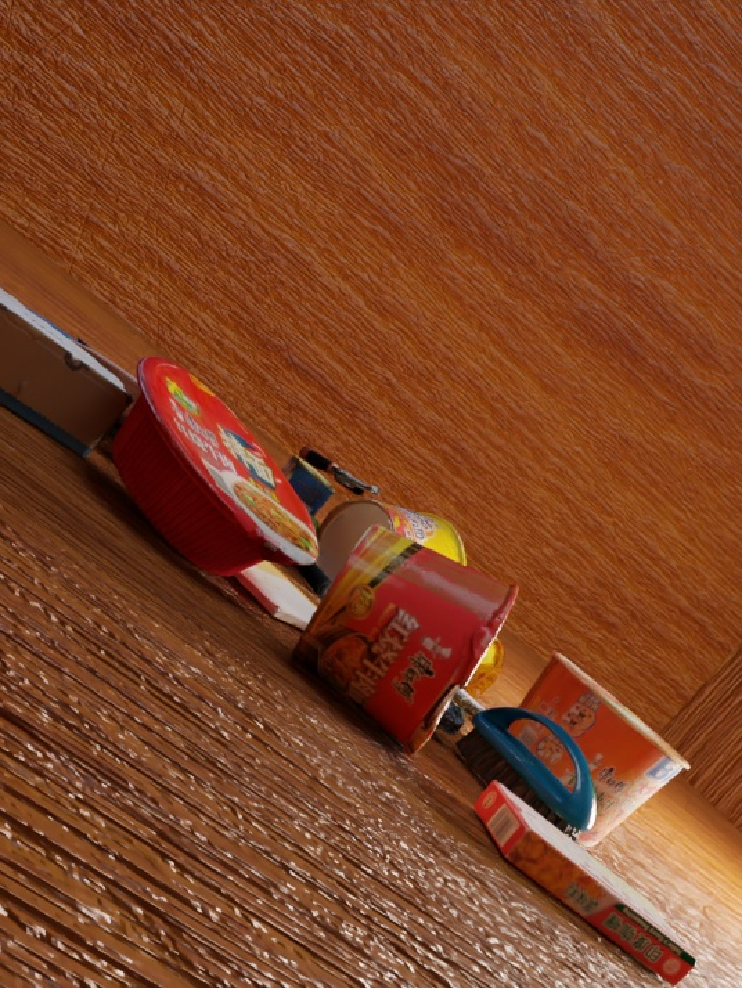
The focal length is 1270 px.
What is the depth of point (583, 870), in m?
0.834
